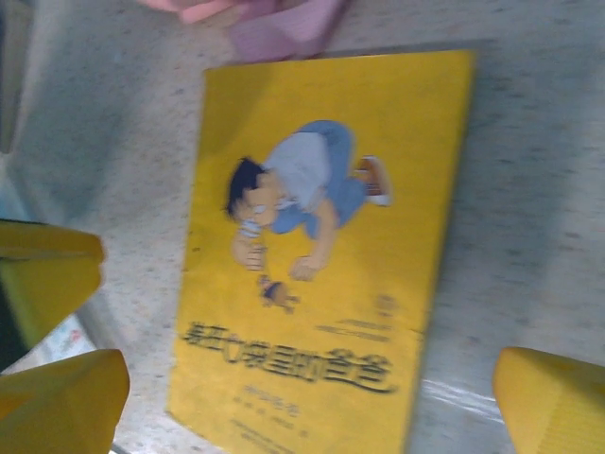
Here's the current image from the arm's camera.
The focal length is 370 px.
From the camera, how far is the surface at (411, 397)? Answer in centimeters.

15.4 cm or so.

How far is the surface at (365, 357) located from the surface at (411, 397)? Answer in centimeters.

approx 2.5 cm

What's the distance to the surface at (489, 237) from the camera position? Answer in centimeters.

Estimated at 15.5 cm.

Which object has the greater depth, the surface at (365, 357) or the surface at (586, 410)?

The surface at (365, 357) is more distant.

